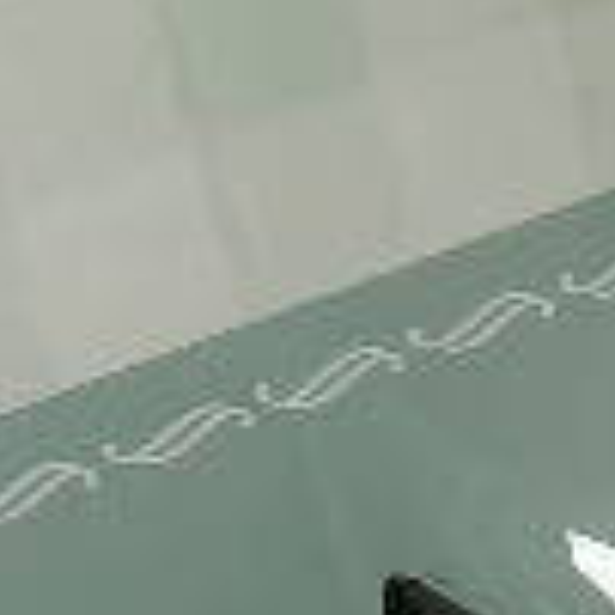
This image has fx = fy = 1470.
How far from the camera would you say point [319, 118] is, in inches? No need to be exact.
approximately 12in
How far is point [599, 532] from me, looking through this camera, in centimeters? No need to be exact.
approximately 34cm
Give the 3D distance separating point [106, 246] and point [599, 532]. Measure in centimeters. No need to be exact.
approximately 14cm
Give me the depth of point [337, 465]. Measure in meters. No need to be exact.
approximately 0.32m
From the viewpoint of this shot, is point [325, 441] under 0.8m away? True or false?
true
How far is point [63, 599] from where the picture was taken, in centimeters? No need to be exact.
approximately 31cm
